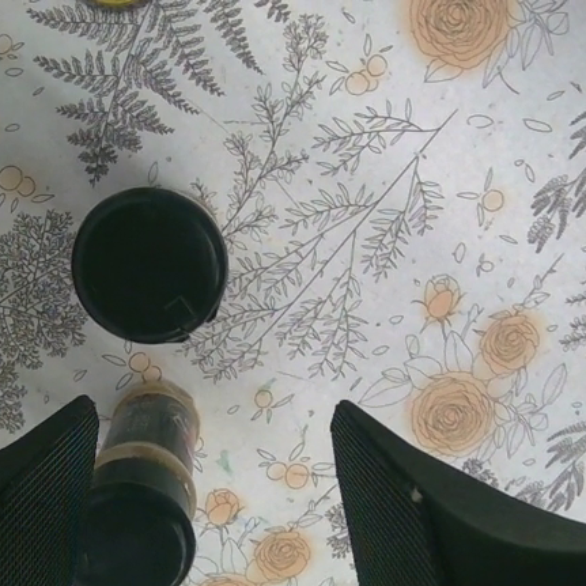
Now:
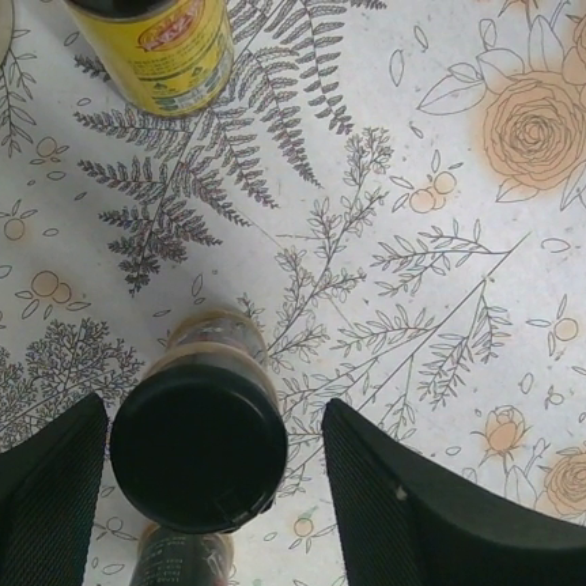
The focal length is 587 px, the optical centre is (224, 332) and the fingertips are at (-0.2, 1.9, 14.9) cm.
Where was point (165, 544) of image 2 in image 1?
[135, 408]
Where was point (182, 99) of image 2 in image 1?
out of view
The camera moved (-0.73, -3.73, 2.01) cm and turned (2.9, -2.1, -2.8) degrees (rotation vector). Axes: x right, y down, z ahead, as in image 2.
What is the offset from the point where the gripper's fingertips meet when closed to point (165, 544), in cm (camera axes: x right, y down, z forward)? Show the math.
Same point in image 1: (135, 408)
Lens distortion: small
Without the rotation = (135, 408) rotated by (-2.9, 2.1, 2.8) degrees = (152, 434)
Parallax in y = 434 − 544 = -110 px
Pixels from centre = 434 − 332 = 102 px
Depth = (focal length × move down − pixels from centre × move ahead) ÷ parallax = (587 × (-3.73) − 102 × 2.01) ÷ (-110) = (-2189.51 − 205.02) ÷ (-110) = -2394.53 ÷ (-110) = 21.8 cm
Right of the camera = (x − centre x) × depth ÷ focal length = (165 − 224) × 21.8 ÷ 587 = -2.2 cm
Down from the camera = (y − centre y) × depth ÷ focal length = (544 − 332) × 21.8 ÷ 587 = 7.9 cm
From the fingertips = (right, down, depth) − fingertips = (-2.2, 7.9, 21.8) − (-0.2, 1.9, 14.9) = (-2.0, 6.0, 6.9) cm
If I closed now, would that point be between the fingertips? no
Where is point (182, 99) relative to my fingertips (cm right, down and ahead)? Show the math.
Same point in image 1: out of view, so can't triangulate
Depth by eye ≈ 18.6 cm
Right of the camera = (x − centre x) × depth ÷ focal length = (182 − 224) × 18.6 ÷ 587 = -1.3 cm
Down from the camera = (y − centre y) × depth ÷ focal length = (99 − 332) × 18.6 ÷ 587 = -7.4 cm
From the fingertips = (right, down, depth) − fingertips = (-1.3, -7.4, 18.6) − (-0.2, 1.9, 14.9) = (-1.1, -9.3, 3.7) cm
If I closed now, would that point be between the fingertips? no
